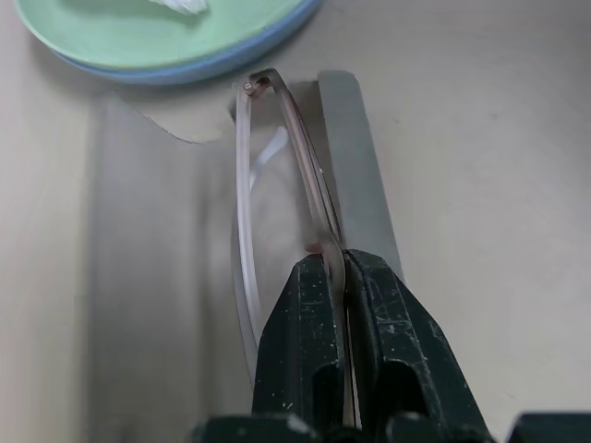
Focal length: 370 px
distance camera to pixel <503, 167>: 6 inches
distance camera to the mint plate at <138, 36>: 7 inches
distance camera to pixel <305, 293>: 3 inches
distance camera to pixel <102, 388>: 4 inches
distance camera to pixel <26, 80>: 8 inches
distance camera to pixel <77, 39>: 7 inches
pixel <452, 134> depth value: 6 inches
